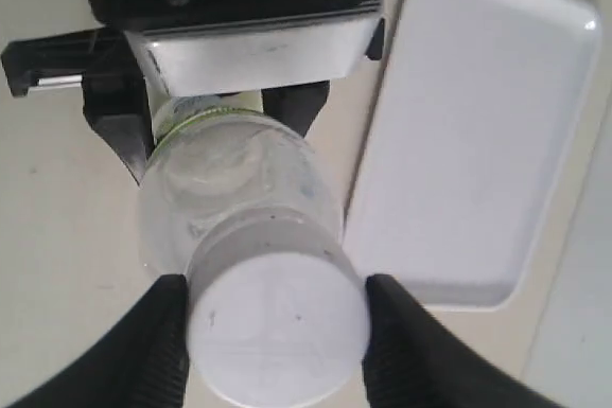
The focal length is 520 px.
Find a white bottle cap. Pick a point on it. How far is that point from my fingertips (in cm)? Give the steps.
Where the fingertips would meet: pixel (277, 316), depth ≈ 12.0 cm
White bottle cap: pixel (278, 324), depth ≈ 9.8 cm
Forward = object depth - fingertip depth = 9.8 - 12.0 = -2.2 cm
Right of the fingertips ≈ 0.0 cm
Down from the fingertips ≈ -0.5 cm
Straight-line distance = √(forward² + right² + down²) = √((-2.2)² + 0.0² + (-0.5)²) = 2.3 cm
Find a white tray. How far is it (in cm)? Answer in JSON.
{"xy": [495, 52], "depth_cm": 40.3}
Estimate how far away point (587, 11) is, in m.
0.420
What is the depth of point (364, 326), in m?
0.102
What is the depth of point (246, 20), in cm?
15.1
